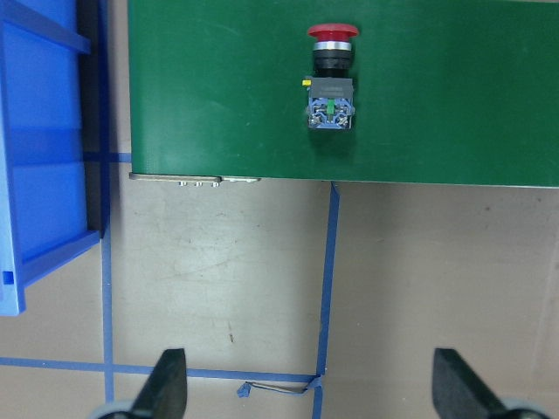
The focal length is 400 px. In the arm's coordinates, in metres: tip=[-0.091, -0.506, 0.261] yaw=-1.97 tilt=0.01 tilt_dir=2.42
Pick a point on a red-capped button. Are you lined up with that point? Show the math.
Red-capped button: at (325, 30)
Where the gripper would land: (296, 233)
Gap right in the image ≈ 0.023 m
Gap up in the image ≈ 0.177 m
Image right, in the arm's axes = (cos(yaw), sin(yaw)) = (cos(-1.97), sin(-1.97)) = (-0.389, -0.921)
Image up, in the arm's axes = (-sin(yaw), cos(yaw)) = (0.921, -0.389)
Move = gap right · image right + gap up · image up = 0.023 · (-0.389, -0.921) + 0.177 · (0.921, -0.389) = (0.154, -0.090) m
New position = tip + move = (-0.091, -0.506) + (0.154, -0.090) = (0.063, -0.596) m
Length of the move = √(0.154² + (-0.090)²) = 0.178 m
Lined up (within 0.02 m)? 0.178 ≥ 0.02, so no
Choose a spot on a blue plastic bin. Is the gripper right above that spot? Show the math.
Blue plastic bin: at (44, 223)
Where the gripper would land: (296, 233)
Gap right in the image ≈ -0.217 m
Gap up in the image ≈ 0.028 m
Image right, in the arm's axes = (cos(yaw), sin(yaw)) = (cos(-1.97), sin(-1.97)) = (-0.389, -0.921)
Image up, in the arm's axes = (-sin(yaw), cos(yaw)) = (0.921, -0.389)
Move = gap right · image right + gap up · image up = -0.217 · (-0.389, -0.921) + 0.028 · (0.921, -0.389) = (0.110, 0.189) m
New position = tip + move = (-0.091, -0.506) + (0.110, 0.189) = (0.019, -0.317) m
Length of the move = √(0.110² + 0.189²) = 0.219 m
Lined up (within 0.02 m)? 0.219 ≥ 0.02, so no
